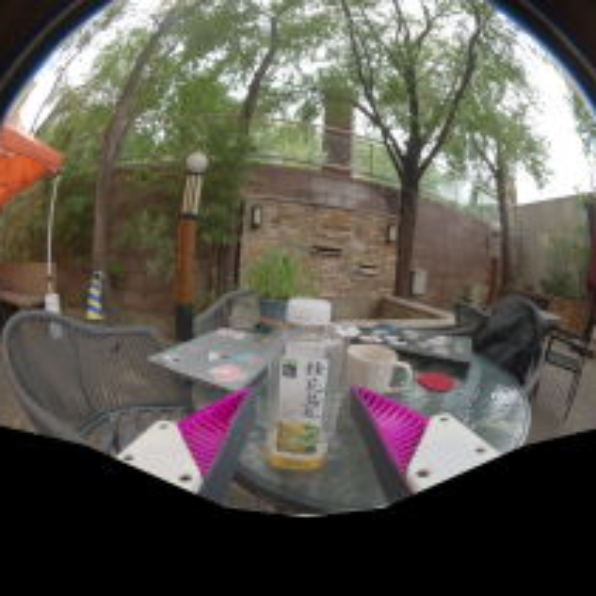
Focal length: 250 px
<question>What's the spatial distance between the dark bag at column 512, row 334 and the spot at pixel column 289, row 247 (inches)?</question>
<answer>120.1</answer>
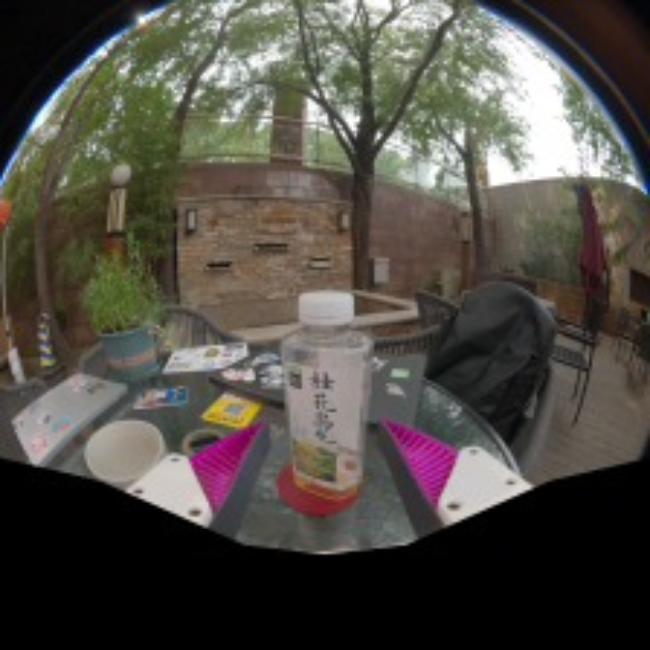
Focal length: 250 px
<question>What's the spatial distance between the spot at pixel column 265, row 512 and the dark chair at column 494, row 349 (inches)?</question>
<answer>19.3</answer>
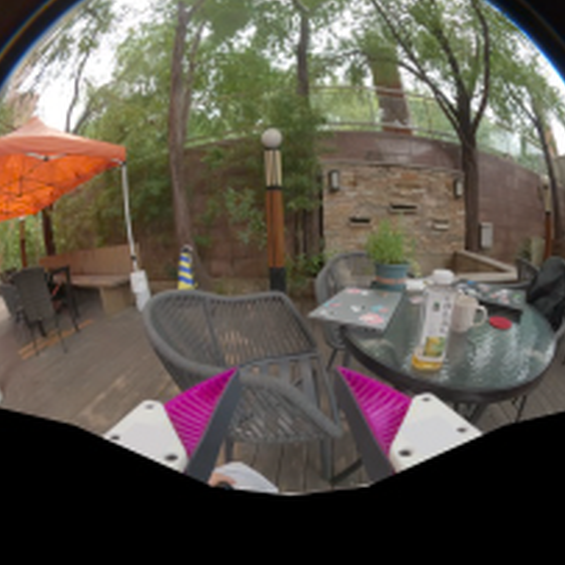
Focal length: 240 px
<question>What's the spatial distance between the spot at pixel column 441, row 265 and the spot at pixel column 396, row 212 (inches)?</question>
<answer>45.5</answer>
